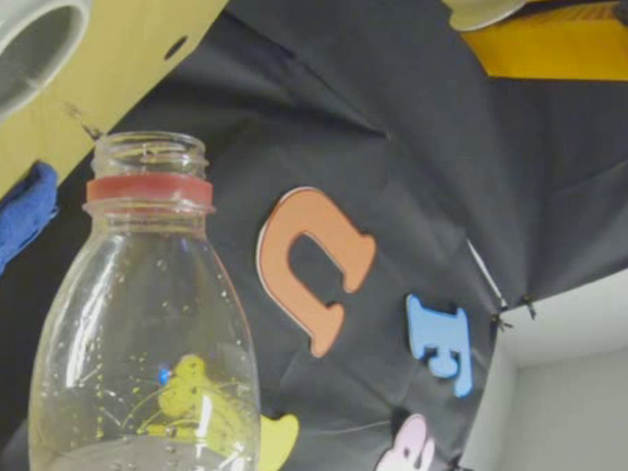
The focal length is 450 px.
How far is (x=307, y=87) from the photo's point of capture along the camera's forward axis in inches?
41.40

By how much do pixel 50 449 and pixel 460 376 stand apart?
4.676 feet

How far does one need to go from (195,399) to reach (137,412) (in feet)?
0.042

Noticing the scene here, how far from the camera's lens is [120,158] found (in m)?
0.095

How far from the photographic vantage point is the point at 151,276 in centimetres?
9.0

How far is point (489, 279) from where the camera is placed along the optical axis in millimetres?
1505

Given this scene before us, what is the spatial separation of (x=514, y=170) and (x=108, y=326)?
106.2 centimetres

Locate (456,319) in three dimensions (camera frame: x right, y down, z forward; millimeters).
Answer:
(469, 273, 1351)

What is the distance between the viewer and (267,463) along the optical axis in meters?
0.718

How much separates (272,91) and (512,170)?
594 millimetres

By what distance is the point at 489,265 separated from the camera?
144.7 cm

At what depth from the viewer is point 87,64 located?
372 mm

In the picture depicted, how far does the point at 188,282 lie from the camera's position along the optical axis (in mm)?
93

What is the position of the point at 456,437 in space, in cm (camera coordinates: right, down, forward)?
(51.6, 67.8, 125.7)

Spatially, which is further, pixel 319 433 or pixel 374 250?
pixel 374 250

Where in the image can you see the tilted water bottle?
[144,408]

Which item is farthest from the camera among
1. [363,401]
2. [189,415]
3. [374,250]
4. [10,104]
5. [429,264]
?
[429,264]

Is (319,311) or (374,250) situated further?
(374,250)
